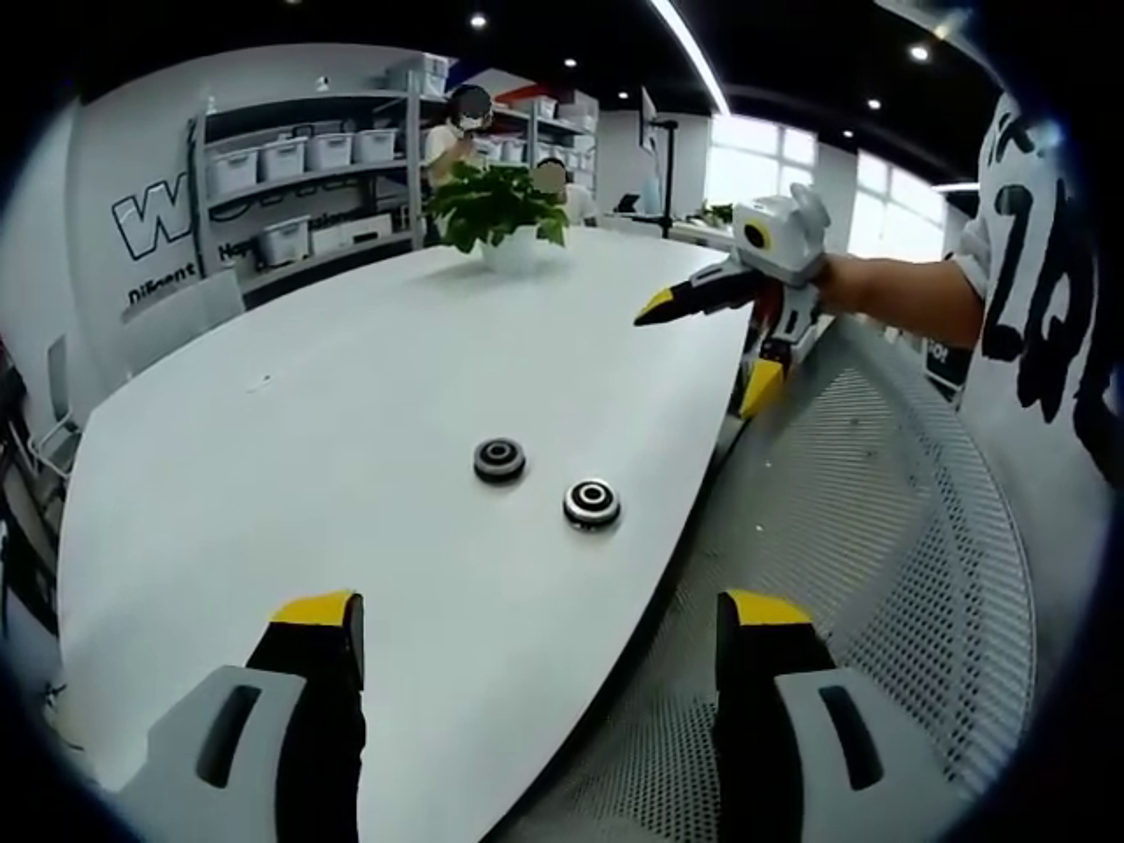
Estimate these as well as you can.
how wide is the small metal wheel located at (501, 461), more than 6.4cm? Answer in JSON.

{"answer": false}

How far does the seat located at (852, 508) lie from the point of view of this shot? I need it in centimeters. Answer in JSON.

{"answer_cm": 16}

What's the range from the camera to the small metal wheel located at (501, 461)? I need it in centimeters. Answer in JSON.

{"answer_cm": 30}

